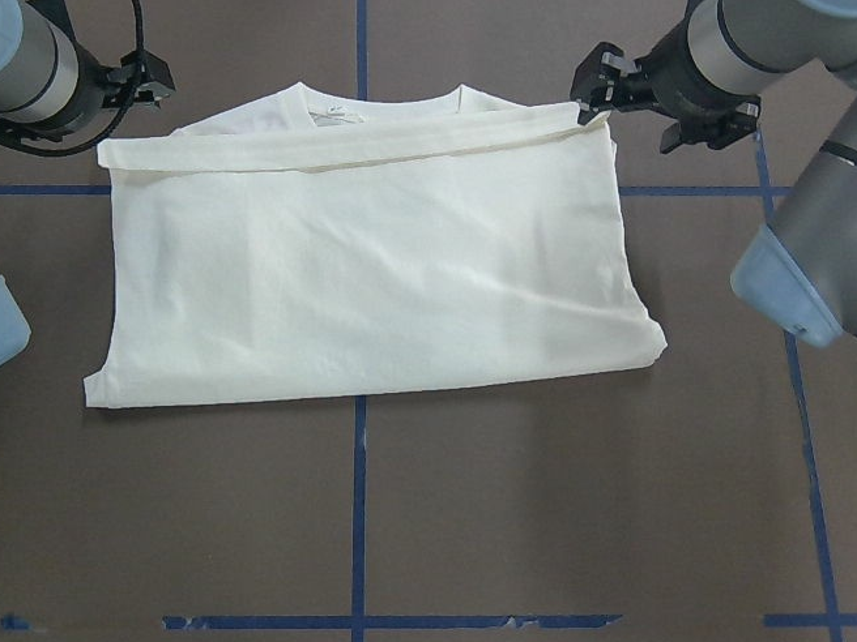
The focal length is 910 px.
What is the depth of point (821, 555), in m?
0.781
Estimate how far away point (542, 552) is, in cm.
78.4
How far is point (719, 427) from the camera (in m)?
0.819
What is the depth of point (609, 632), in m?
0.758
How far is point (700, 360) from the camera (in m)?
0.845
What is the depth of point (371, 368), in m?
0.813
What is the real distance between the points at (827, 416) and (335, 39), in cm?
60.8
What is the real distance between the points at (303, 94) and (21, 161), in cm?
28.6
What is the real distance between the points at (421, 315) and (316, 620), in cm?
28.0
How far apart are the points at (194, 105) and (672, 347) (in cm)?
52.8
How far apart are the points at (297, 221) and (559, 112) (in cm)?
28.4
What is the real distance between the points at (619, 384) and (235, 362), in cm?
34.8
